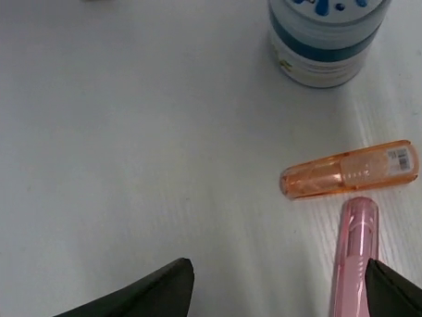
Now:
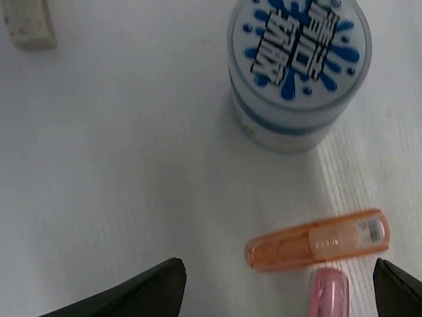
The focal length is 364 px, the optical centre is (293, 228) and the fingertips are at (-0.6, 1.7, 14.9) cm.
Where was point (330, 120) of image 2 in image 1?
[363, 41]
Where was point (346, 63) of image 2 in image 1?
out of view
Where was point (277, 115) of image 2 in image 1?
[312, 32]
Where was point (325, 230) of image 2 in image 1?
[356, 159]
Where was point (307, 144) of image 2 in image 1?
[340, 76]
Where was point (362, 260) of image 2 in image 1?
[391, 191]
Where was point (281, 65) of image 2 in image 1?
out of view
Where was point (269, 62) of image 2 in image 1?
out of view
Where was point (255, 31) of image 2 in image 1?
out of view
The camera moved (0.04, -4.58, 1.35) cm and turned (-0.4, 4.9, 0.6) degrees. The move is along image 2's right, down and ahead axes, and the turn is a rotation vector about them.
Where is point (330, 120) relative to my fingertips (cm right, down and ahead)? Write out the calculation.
Same point in image 1: (363, 41)
Lens distortion: small
With the camera's turn undone = (363, 41) rotated by (0.4, -4.9, -0.6) degrees = (329, 40)
Disparity in y = 40 - 120 = -80 px
Pixels from centre = 40 - 228 = -188 px
Depth = (focal length × move down - pixels from centre × move ahead) / disparity = (364 × (-4.58) - (-188) × 1.35) / (-80) = (-1667.12 - (-253.8)) / (-80) = -1413.32 / (-80) = 17.7 cm
Right of the camera = (x - centre x) × depth / focal length = (330 - 293) × 17.7 / 364 = 1.8 cm
Down from the camera = (y - centre y) × depth / focal length = (120 - 228) × 17.7 / 364 = -5.3 cm
From the fingertips = (right, down, depth) - fingertips = (1.8, -5.3, 17.7) - (-0.6, 1.7, 14.9) = (2.4, -7.0, 2.8) cm
If I closed now, would that point be between the fingertips? no
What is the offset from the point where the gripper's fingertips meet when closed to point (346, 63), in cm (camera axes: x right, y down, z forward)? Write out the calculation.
Same point in image 1: out of view, so can't triangulate
Depth by eye ≈ 15.7 cm
Right of the camera = (x - centre x) × depth / focal length = (346 - 293) × 15.7 / 364 = 2.3 cm
Down from the camera = (y - centre y) × depth / focal length = (63 - 228) × 15.7 / 364 = -7.1 cm
From the fingertips = (right, down, depth) - fingertips = (2.3, -7.1, 15.7) - (-0.6, 1.7, 14.9) = (2.9, -8.8, 0.8) cm
If I closed now, would that point be between the fingertips? no
